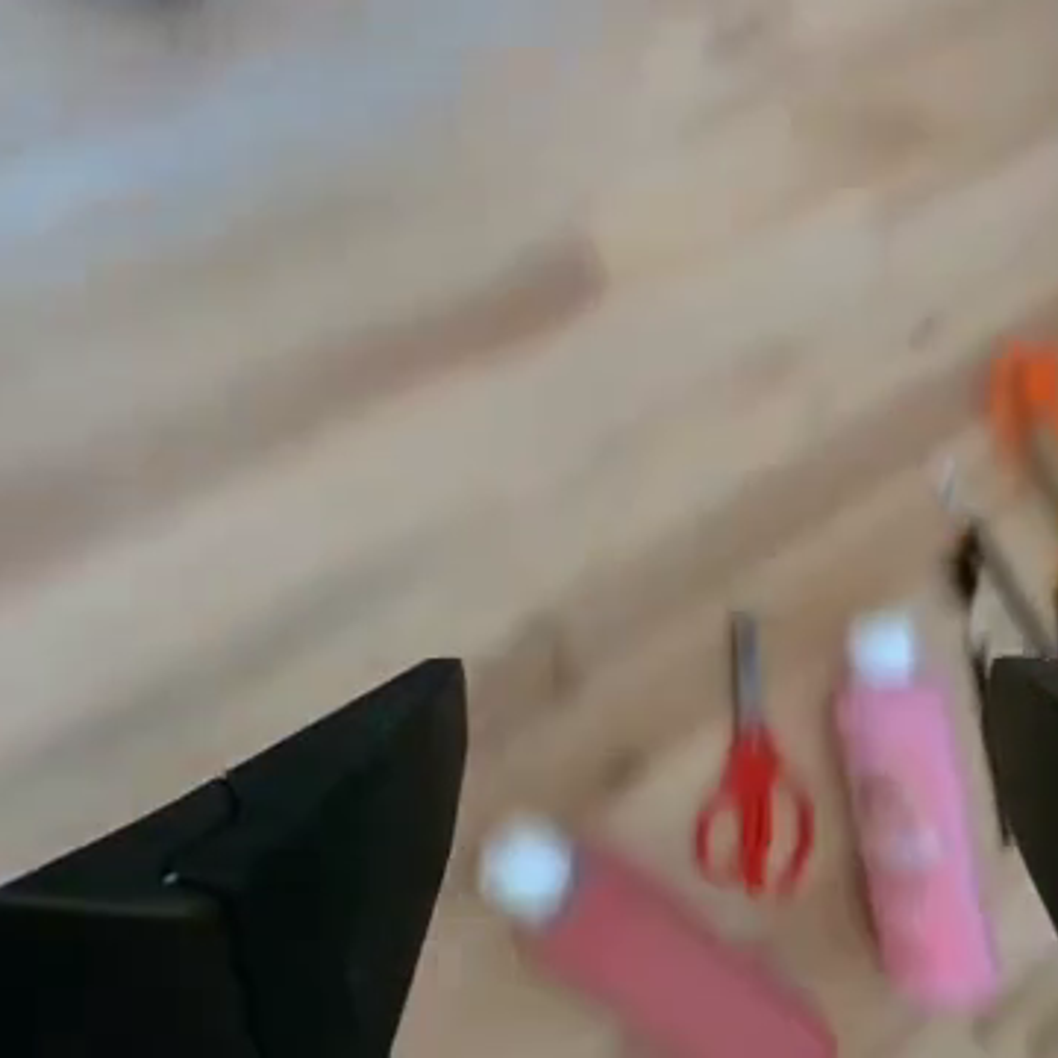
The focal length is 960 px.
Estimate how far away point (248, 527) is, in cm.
32.3
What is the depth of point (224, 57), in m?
0.321
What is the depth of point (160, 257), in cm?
31.2
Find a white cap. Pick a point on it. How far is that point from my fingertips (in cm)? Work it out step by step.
Where the fingertips would meet: at (743, 705), depth: about 11.0 cm
White cap: at (527, 856), depth: about 33.4 cm
Ahead = object depth - fingertip depth = 33.4 - 11.0 = 22.4 cm
Right of the fingertips: about -5.5 cm
Down from the fingertips: about 9.3 cm
Straight-line distance = sqrt(ahead^2 + right^2 + down^2) = sqrt(22.4^2 + (-5.5)^2 + 9.3^2) = 24.9 cm
